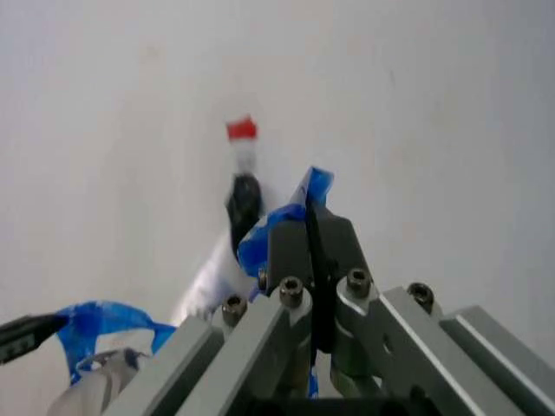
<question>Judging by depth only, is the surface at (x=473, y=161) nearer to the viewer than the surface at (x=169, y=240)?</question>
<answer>Yes</answer>
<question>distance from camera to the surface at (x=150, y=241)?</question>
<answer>The camera is 0.57 m from the surface at (x=150, y=241).</answer>
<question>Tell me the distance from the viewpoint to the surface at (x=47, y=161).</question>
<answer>Roughly 0.67 m.</answer>
